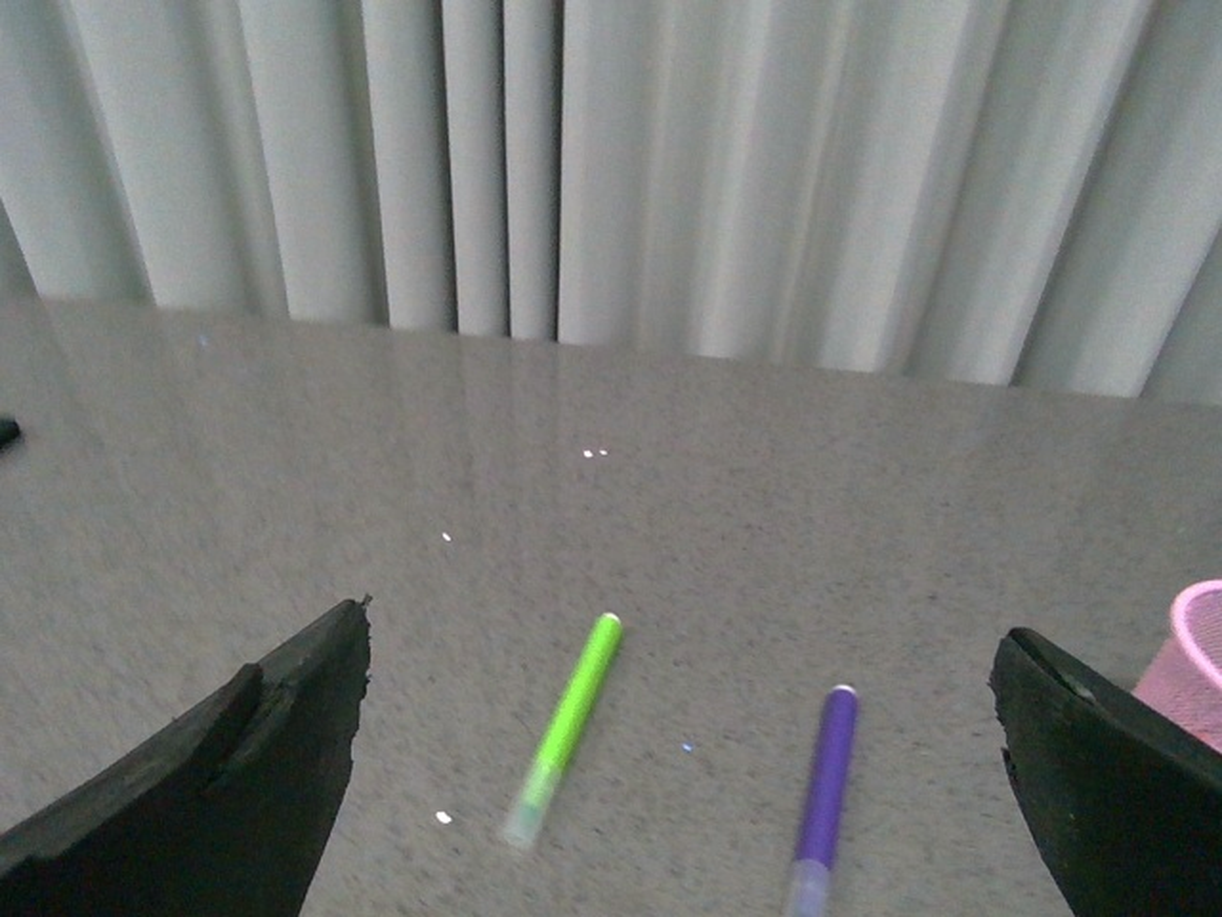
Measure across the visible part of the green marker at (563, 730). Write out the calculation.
Real size ≈ 11.7 cm
Edge pixels: (514, 845), (614, 614)
Apparent size = √((614 − 514)² + (845 − 614)²) = 252 px
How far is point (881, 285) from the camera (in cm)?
65.2
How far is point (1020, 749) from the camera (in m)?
0.092
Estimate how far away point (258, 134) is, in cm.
65.0
